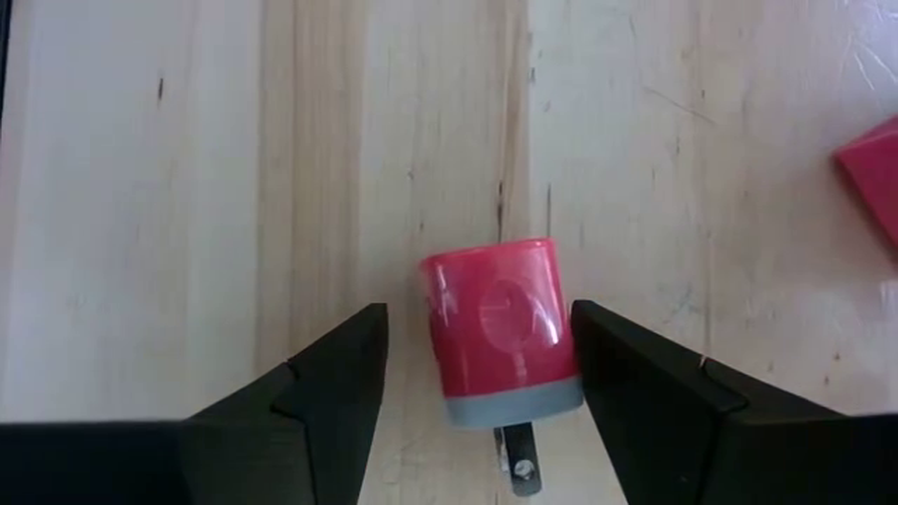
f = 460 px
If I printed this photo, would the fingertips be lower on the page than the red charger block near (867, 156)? Yes.
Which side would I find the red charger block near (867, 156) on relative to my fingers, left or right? Should be right.
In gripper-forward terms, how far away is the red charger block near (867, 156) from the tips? Approximately 1.3 centimeters.
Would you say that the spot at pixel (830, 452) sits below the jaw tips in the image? Yes.
